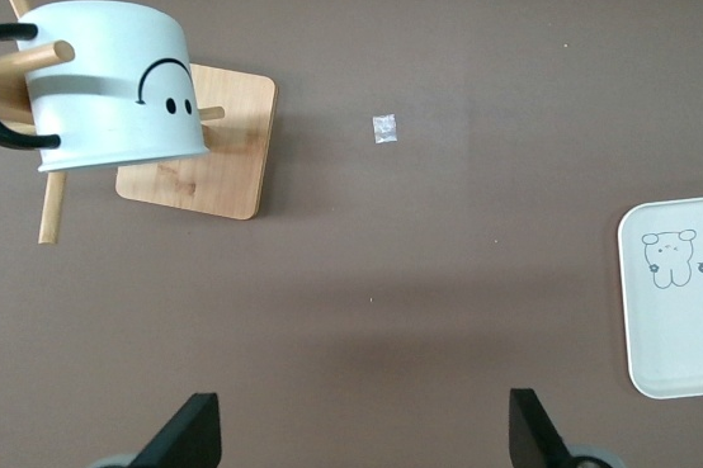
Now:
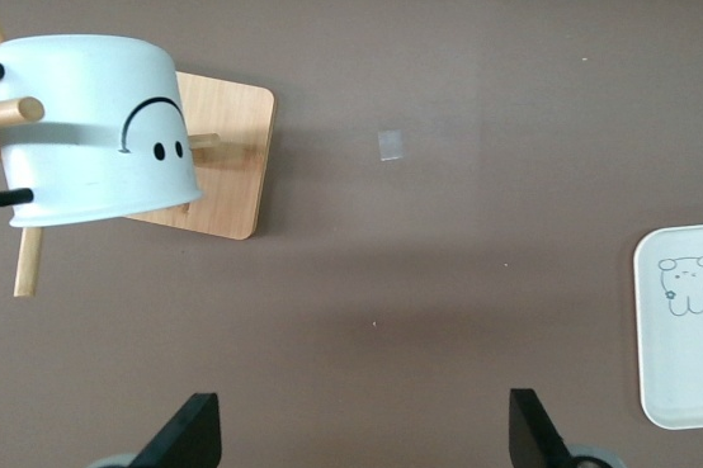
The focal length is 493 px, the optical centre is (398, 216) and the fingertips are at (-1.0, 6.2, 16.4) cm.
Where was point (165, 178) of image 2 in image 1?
[176, 130]
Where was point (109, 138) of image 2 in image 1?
[127, 90]
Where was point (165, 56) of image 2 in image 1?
[177, 25]
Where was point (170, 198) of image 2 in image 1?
[180, 148]
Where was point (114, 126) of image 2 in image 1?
[132, 80]
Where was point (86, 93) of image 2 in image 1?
[108, 50]
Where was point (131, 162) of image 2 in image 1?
[146, 113]
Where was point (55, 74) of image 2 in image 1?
[81, 32]
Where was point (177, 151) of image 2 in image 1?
[187, 108]
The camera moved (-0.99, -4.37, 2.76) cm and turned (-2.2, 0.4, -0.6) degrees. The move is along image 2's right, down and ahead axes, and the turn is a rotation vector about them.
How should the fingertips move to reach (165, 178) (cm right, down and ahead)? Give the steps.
Same point in image 1: (176, 130)
Lens distortion: small
Corrected for the turn = (176, 130) rotated by (2.2, -0.4, 0.6) degrees = (171, 108)
Parallax in y = 108 - 178 = -70 px
Pixels from centre = 108 - 216 = -108 px
Depth = (focal length * move down - pixels from centre * move ahead) / parallax = (493 * (-4.37) - (-108) * 2.76) / (-70) = (-2154.41 - (-298.08)) / (-70) = -1856.33 / (-70) = 26.5 cm
Right of the camera = (x - centre x) * depth / focal length = (165 - 398) * 26.5 / 493 = -12.5 cm
Down from the camera = (y - centre y) * depth / focal length = (178 - 216) * 26.5 / 493 = -2.0 cm
From the fingertips = (right, down, depth) - fingertips = (-12.5, -2.0, 26.5) - (-1.0, 6.2, 16.4) = (-11.5, -8.2, 10.1) cm
Between the fingers? no
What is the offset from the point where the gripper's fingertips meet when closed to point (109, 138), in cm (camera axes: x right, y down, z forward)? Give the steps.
Same point in image 1: (127, 90)
Lens distortion: small
Corrected for the turn = (127, 90) rotated by (2.2, -0.4, 0.6) degrees = (121, 66)
Parallax in y = 66 - 138 = -72 px
Pixels from centre = 66 - 216 = -150 px
Depth = (focal length * move down - pixels from centre * move ahead) / parallax = (493 * (-4.37) - (-150) * 2.76) / (-72) = (-2154.41 - (-414)) / (-72) = -1740.41 / (-72) = 24.2 cm
Right of the camera = (x - centre x) * depth / focal length = (109 - 398) * 24.2 / 493 = -14.2 cm
Down from the camera = (y - centre y) * depth / focal length = (138 - 216) * 24.2 / 493 = -3.8 cm
From the fingertips = (right, down, depth) - fingertips = (-14.2, -3.8, 24.2) - (-1.0, 6.2, 16.4) = (-13.2, -10.0, 7.8) cm
Between the fingers? no
